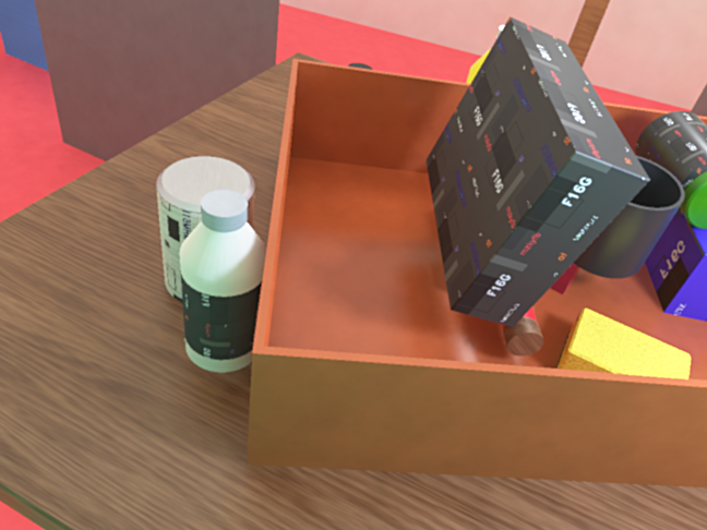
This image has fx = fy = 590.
how far away is the jar seen at x=699, y=169 from the camera in this shot
Tell me briefly. -> It's roughly 53.5 centimeters from the lens.
Camera-to-pixel x=495, y=207 range? Tell me briefly. -> It's 42.9 centimeters away.
What is the depth value of the bottle seen at x=222, y=284? Tell me briefly. -> The camera is 39.7 centimeters from the bottle seen at x=222, y=284.
nearer the camera? pixel x=424, y=441 or pixel x=436, y=354
Tell me briefly. -> Pixel x=424, y=441 is the nearer one.
Identify the one closer to the camera: pixel x=256, y=121 or pixel x=174, y=296. Tell me briefly. -> Pixel x=174, y=296.
Where along the depth axis is pixel x=572, y=268, counting from the camera? Tell me briefly. -> The depth is 56.3 centimeters.
From this vantage point, how far off is pixel x=270, y=382? Tell me briefly. -> About 34.6 centimeters from the camera.
